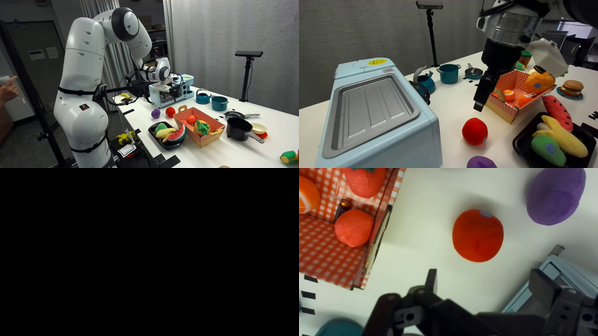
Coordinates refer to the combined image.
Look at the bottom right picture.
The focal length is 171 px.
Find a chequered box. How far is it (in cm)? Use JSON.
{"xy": [317, 254], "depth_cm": 23.5}
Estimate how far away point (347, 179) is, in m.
0.212
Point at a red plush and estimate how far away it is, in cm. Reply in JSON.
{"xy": [478, 236], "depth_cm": 22.6}
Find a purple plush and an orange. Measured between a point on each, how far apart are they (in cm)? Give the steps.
Purple plush: pixel (556, 196), depth ≈ 21.4 cm
Orange: pixel (307, 194), depth ≈ 23.0 cm
Offset in the image plane ≈ 32.4 cm
Depth offset = 23.0 - 21.4 = 1.6 cm
Total distance = √(offset in the image plane² + depth offset²) = √(32.4² + 1.6²) = 32.4 cm
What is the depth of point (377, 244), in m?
0.197
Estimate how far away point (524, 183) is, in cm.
25.8
